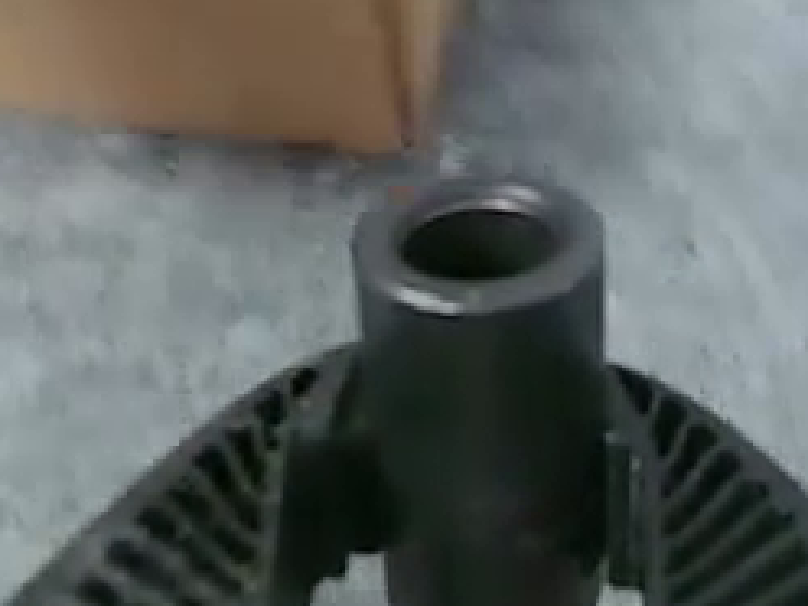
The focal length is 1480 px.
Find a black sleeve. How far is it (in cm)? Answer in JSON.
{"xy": [483, 379], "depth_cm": 11.5}
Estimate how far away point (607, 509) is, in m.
0.127
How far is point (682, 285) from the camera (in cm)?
31.3
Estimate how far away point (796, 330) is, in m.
0.309
